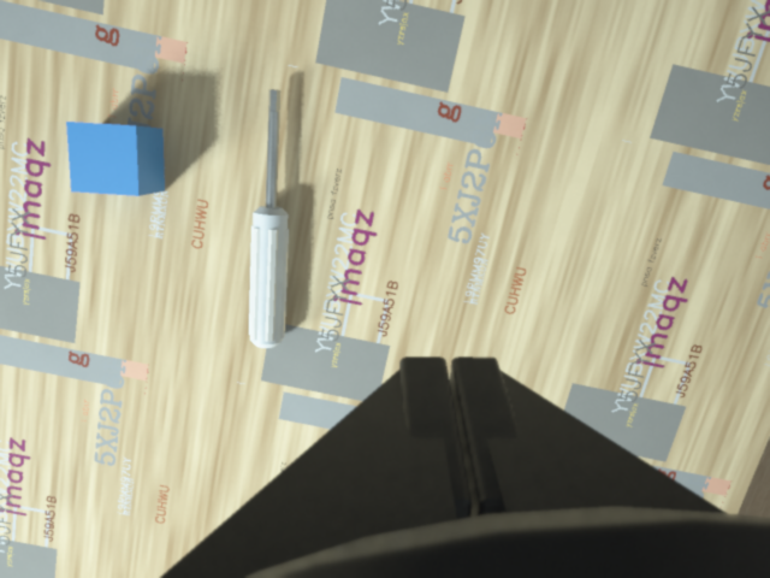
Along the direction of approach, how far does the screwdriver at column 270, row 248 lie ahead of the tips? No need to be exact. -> approximately 0.19 meters
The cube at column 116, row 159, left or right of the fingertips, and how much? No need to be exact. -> left: 0.13 meters
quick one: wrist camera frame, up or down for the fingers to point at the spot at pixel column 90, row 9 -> up
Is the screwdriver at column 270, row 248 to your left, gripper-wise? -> yes
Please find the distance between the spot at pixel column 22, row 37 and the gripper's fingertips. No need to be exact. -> approximately 0.30 meters
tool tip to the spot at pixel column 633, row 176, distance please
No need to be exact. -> approximately 0.24 meters
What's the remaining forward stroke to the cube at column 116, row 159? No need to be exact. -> approximately 0.19 meters
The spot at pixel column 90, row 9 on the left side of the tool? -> yes
